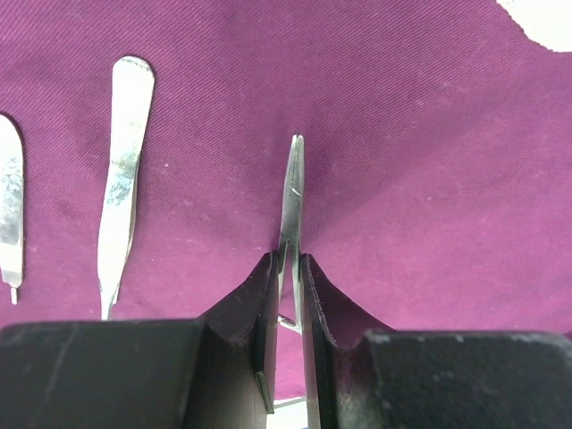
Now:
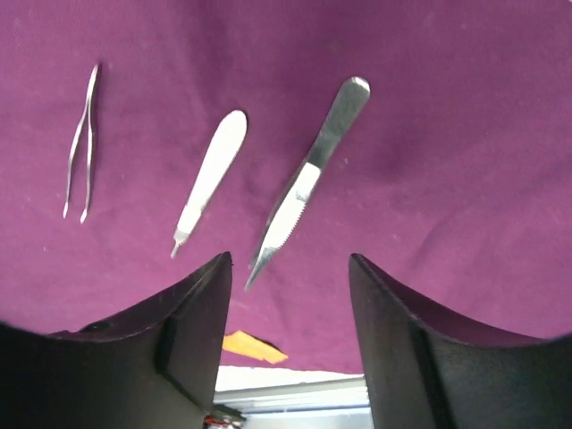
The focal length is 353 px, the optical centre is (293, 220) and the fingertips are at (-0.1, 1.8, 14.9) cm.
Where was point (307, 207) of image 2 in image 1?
[145, 226]
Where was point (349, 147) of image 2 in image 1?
[160, 147]
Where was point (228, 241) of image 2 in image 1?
[74, 276]
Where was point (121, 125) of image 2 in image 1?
out of view
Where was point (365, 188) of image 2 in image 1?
[203, 195]
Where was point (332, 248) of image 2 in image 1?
[198, 268]
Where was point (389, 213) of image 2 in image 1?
[242, 222]
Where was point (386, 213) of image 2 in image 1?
[239, 222]
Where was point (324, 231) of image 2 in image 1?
[181, 251]
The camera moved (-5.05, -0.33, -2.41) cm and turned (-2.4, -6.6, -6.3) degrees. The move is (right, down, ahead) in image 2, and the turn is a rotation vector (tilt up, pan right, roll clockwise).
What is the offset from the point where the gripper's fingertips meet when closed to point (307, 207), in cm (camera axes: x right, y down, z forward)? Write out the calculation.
Same point in image 1: (145, 226)
Lens distortion: small
Corrected for the turn = (145, 226) rotated by (2.4, 6.6, 6.3) degrees = (192, 198)
Parallax in x = 192 - 307 = -115 px
Pixels from centre = 192 - 293 = -101 px
Depth = (focal length * move right - pixels from centre * move ahead) / parallax = (353 * (-5.05) - (-101) * (-2.41)) / (-115) = (-1782.65 - 243.41) / (-115) = -2026.06 / (-115) = 17.6 cm
Right of the camera = (x - centre x) * depth / focal length = (307 - 293) * 17.6 / 353 = 0.7 cm
Down from the camera = (y - centre y) * depth / focal length = (207 - 220) * 17.6 / 353 = -0.6 cm
Offset = (right, down, depth) - fingertips = (0.7, -0.6, 17.6) - (-0.1, 1.8, 14.9) = (0.8, -2.4, 2.7) cm
Between the fingers? no
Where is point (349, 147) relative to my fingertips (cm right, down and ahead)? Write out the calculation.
Same point in image 1: (160, 147)
Lens distortion: small
Corrected for the turn = (160, 147) rotated by (2.4, 6.6, 6.3) degrees = (213, 123)
Parallax in x = 213 - 349 = -136 px
Pixels from centre = 213 - 293 = -80 px
Depth = (focal length * move right - pixels from centre * move ahead) / parallax = (353 * (-5.05) - (-80) * (-2.41)) / (-136) = (-1782.65 - 192.8) / (-136) = -1975.45 / (-136) = 14.5 cm
Right of the camera = (x - centre x) * depth / focal length = (349 - 293) * 14.5 / 353 = 2.3 cm
Down from the camera = (y - centre y) * depth / focal length = (147 - 220) * 14.5 / 353 = -3.0 cm
Offset = (right, down, depth) - fingertips = (2.3, -3.0, 14.5) - (-0.1, 1.8, 14.9) = (2.4, -4.8, -0.4) cm
Between the fingers? no
